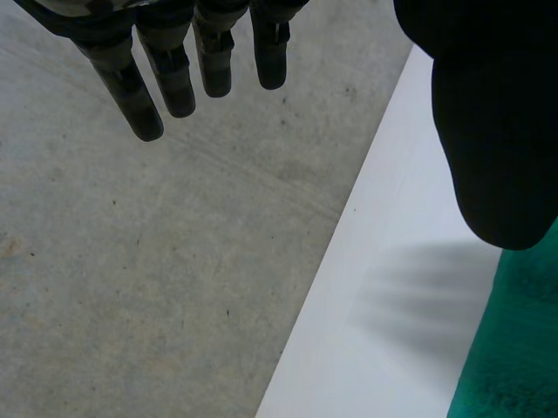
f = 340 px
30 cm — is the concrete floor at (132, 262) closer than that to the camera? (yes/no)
No
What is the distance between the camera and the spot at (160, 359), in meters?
Roughly 0.474 m
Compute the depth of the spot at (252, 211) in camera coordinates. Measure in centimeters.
Roughly 53.1 cm
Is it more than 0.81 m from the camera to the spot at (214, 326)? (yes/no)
No
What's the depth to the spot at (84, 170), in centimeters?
Roughly 48.5 cm
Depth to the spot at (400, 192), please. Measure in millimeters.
Roughly 385 mm
